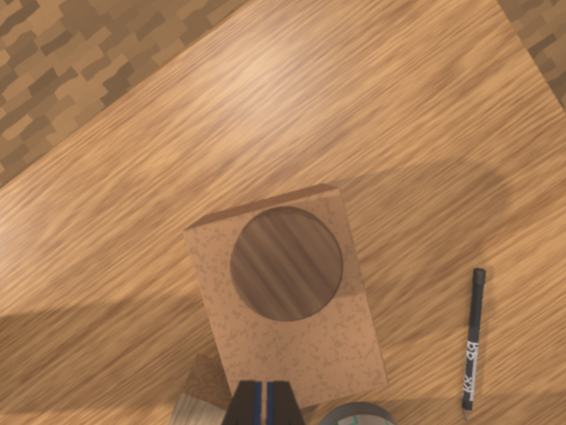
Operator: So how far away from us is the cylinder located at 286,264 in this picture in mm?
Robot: 169 millimeters from the camera.
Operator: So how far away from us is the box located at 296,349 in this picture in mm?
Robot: 197 millimeters from the camera.
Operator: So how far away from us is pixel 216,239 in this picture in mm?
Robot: 190 millimeters from the camera.
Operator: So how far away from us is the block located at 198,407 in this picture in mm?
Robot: 219 millimeters from the camera.
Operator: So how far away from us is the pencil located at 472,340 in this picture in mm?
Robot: 265 millimeters from the camera.
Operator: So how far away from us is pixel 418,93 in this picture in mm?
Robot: 253 millimeters from the camera.
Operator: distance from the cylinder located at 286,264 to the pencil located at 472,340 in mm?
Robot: Best guess: 170 millimeters.
